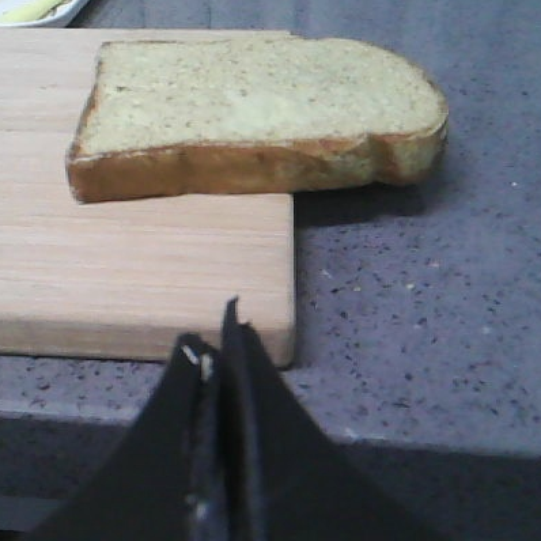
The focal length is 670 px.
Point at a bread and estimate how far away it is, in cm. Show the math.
Pixel: (257, 113)
Opposite edges: (79, 123), (446, 105)
Span in the image = sqrt((446 - 79)^2 + (123 - 105)^2) = 367 px
Physical span: about 14.0 cm
Distance from the camera = focal length * physical span / span in the image = 670 * 14.0 / 367 = 25.6 cm
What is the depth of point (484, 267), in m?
0.227
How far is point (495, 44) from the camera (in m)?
0.406
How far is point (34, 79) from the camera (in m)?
0.330
